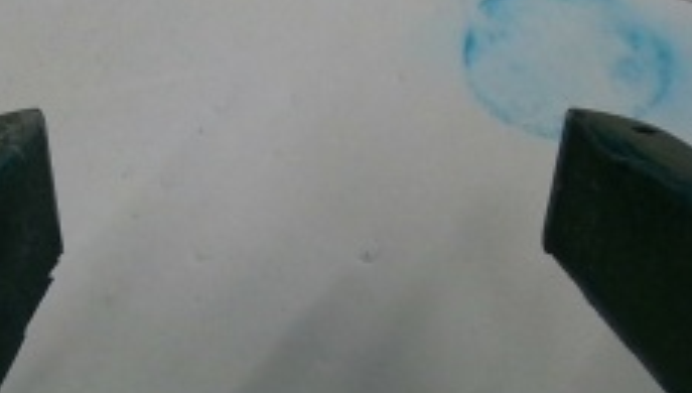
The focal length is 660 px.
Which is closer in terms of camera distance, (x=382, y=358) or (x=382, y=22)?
(x=382, y=358)

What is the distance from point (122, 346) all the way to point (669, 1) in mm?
149

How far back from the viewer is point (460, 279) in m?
0.14

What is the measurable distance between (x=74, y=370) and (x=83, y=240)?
3.0 cm

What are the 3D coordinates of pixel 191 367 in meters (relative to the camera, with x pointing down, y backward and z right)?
(0.035, -0.130, -0.031)

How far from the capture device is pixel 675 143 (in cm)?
9.1

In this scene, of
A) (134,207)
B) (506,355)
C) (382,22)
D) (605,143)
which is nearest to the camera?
(605,143)

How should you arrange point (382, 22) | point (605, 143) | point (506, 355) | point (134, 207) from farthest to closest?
point (382, 22) > point (134, 207) > point (506, 355) > point (605, 143)

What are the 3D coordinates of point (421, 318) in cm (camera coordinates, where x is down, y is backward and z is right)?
(2.4, -13.2, 1.4)

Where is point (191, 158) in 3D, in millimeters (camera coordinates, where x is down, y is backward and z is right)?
(-9, -155, -37)

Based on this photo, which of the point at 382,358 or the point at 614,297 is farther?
the point at 382,358

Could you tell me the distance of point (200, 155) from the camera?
15.5 centimetres

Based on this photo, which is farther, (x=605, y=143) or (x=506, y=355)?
(x=506, y=355)

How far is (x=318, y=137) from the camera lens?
0.508 ft

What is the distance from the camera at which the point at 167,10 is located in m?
0.18

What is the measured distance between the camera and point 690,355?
81 mm

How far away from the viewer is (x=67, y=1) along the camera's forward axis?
0.607ft

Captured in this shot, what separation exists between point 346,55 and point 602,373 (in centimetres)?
9.1

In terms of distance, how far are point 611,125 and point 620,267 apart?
0.065ft

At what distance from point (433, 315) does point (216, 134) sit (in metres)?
0.07

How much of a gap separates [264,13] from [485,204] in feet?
0.26

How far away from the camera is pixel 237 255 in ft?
0.47

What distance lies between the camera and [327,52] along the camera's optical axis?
0.17 meters
